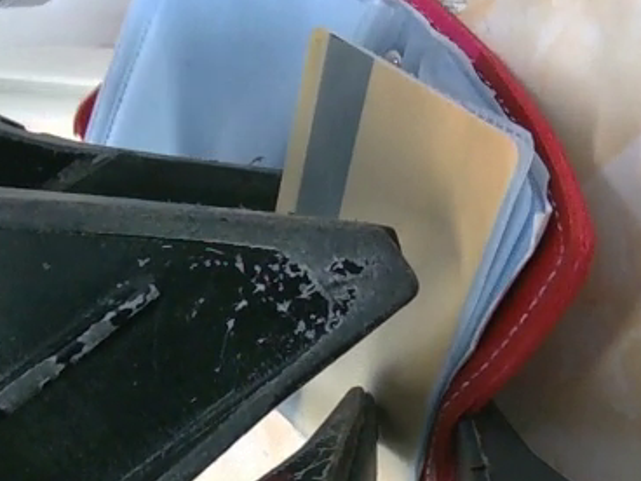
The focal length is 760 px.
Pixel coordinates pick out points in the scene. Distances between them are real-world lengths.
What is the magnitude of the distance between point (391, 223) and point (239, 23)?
0.07 m

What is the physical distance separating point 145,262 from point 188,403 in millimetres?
21

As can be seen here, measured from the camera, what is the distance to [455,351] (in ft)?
0.41

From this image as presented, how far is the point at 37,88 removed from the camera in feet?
0.88

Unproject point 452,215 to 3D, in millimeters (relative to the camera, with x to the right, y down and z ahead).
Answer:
(22, -4, 123)

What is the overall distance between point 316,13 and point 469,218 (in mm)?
65

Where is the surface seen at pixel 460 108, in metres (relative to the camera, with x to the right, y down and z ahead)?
(0.023, -0.021, 0.120)

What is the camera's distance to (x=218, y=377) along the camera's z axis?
11.0cm

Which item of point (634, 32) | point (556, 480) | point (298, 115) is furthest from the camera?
point (298, 115)

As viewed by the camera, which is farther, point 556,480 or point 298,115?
point 298,115

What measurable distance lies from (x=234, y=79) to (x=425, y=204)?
0.220 ft

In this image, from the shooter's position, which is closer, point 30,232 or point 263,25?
point 30,232

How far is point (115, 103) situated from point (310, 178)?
6.7 cm

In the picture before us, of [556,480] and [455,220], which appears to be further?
[455,220]

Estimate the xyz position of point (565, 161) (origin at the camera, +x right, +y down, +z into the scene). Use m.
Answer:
(0.040, -0.013, 0.120)

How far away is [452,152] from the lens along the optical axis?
0.402 ft

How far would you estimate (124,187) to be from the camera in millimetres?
169

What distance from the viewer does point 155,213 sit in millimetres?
106

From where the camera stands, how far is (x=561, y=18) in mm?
127

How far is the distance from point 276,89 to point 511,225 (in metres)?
0.07

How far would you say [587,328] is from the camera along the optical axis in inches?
4.86

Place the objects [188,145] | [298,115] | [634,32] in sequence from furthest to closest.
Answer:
1. [188,145]
2. [298,115]
3. [634,32]

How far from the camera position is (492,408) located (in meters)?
0.12
